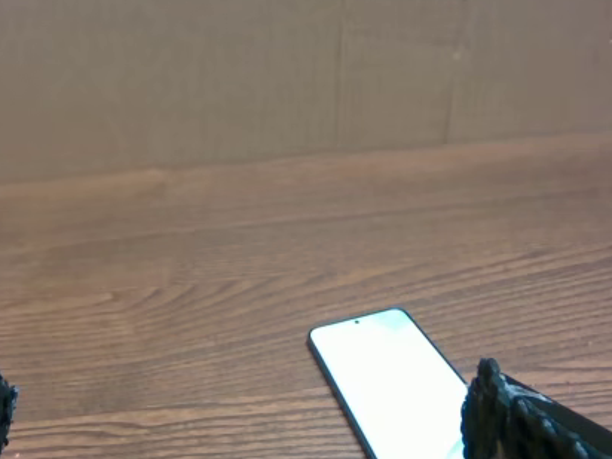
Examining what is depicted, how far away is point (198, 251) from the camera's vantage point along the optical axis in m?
0.442

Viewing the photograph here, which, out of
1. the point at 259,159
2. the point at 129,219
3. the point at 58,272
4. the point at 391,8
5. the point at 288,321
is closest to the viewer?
the point at 288,321

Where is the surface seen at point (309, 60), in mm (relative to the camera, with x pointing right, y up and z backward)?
(3, 202, -578)

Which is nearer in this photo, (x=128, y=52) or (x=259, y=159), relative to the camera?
(x=128, y=52)

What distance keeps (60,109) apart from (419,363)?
488 millimetres

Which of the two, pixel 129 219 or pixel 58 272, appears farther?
pixel 129 219

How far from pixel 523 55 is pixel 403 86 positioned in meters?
0.152

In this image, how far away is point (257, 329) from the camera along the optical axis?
1.162ft

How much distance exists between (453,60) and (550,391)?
43.1 cm

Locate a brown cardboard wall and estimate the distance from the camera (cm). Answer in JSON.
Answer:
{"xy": [213, 58], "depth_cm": 55.4}

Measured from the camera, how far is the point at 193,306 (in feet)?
1.228

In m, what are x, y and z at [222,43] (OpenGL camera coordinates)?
(-0.098, 0.216, -0.549)

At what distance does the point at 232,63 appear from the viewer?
0.562 m

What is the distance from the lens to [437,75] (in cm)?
61.9

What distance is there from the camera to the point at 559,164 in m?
0.603

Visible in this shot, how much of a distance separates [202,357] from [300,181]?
0.937 ft

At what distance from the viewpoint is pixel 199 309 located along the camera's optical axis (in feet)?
1.217

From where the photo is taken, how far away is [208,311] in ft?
1.212
